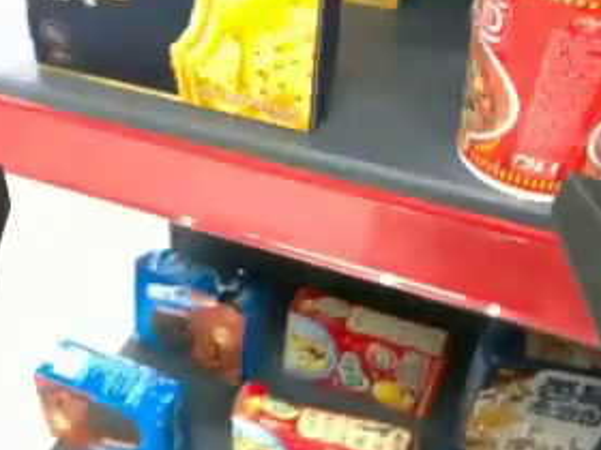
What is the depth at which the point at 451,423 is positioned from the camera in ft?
2.251

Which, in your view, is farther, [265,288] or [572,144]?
[265,288]

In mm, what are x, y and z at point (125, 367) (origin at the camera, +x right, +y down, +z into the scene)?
(-152, 125, 604)

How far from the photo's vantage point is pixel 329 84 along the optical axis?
34.1 cm

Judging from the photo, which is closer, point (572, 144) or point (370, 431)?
point (572, 144)

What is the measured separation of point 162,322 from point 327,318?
0.171m

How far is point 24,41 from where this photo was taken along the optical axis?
39.6cm

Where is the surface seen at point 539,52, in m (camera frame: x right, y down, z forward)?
(0.087, -0.063, 0.270)

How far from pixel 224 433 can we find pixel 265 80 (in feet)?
1.405

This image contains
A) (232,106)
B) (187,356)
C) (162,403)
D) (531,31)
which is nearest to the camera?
(531,31)

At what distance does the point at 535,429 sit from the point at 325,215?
1.278ft

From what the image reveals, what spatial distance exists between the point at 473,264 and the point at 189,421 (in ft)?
1.433

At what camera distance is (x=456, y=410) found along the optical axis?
694 millimetres

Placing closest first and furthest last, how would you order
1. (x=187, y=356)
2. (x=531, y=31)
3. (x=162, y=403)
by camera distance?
(x=531, y=31), (x=162, y=403), (x=187, y=356)

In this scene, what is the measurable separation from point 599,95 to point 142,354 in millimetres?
557

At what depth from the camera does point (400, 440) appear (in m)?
0.587

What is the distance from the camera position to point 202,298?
67.5 cm

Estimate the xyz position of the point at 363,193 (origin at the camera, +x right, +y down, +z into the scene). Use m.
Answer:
(0.028, -0.014, 0.319)

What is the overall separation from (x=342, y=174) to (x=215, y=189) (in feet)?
0.204

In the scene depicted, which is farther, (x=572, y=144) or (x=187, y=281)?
(x=187, y=281)

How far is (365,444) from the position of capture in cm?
58.1

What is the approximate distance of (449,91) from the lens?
37.9cm

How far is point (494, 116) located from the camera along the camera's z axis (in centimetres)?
29.9
